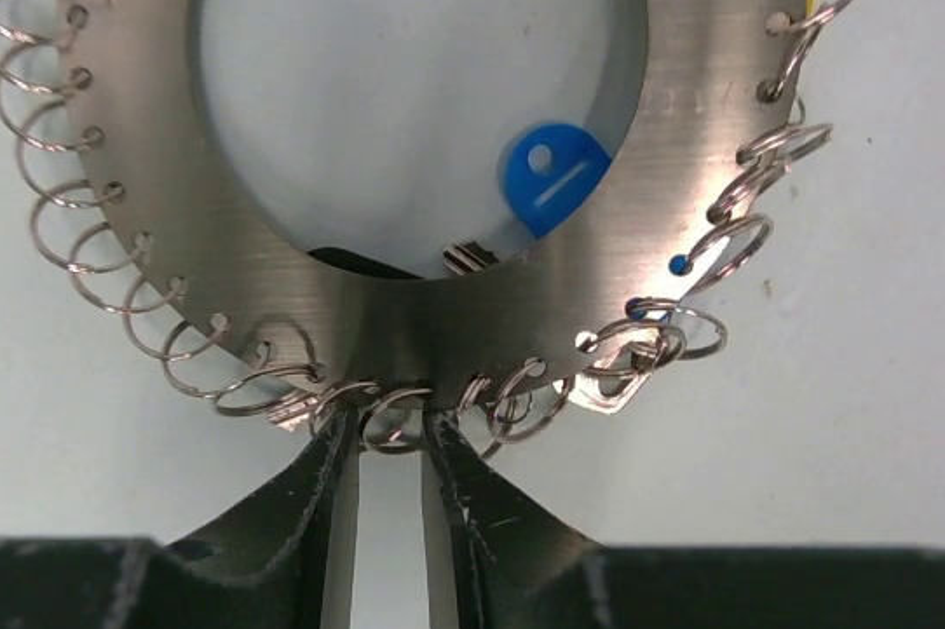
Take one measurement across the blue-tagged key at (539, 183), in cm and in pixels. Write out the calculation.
Actual size ~ 2.1 cm
Edges: (513, 210), (588, 134)
Apparent size = sqrt((588 - 513)**2 + (210 - 134)**2) = 107 px
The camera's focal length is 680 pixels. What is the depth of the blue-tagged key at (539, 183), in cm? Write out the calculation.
Depth = focal length * actual size / apparent size = 680 * 2.1 / 107 = 13.3 cm
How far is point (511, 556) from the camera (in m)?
0.074
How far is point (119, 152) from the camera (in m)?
0.137
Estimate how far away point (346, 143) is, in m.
0.142
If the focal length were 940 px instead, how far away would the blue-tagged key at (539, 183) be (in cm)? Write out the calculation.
Depth = focal length * actual size / apparent size = 940 * 2.1 / 107 = 18.4 cm
